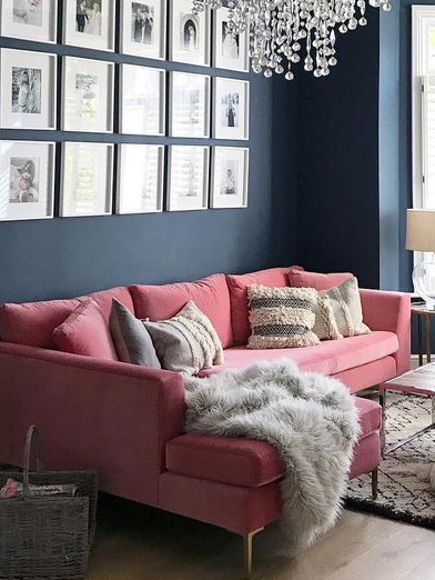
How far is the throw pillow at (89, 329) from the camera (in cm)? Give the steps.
Opposite edges: (52, 337), (111, 337)
Actual span ≈ 27.0 cm
Span in pixels = 111 − 52 = 59 px
Focal length ≈ 910 px
Depth = focal length × actual span ÷ span in pixels = 910 × 27.0 ÷ 59 = 416.4 cm
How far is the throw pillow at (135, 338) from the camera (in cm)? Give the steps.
Opposite edges: (114, 298), (140, 366)
Actual span ≈ 34.3 cm
Span in pixels = √((140 − 114)² + (366 − 298)²) = 73 px
Depth = focal length × actual span ÷ span in pixels = 910 × 34.3 ÷ 73 = 427.6 cm
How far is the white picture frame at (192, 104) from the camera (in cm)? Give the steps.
Opposite edges: (189, 72), (188, 137)
Actual span ≈ 39.1 cm
Span in pixels = √((189 − 188)² + (137 − 72)²) = 65 px
Depth = focal length × actual span ÷ span in pixels = 910 × 39.1 ÷ 65 = 547.4 cm
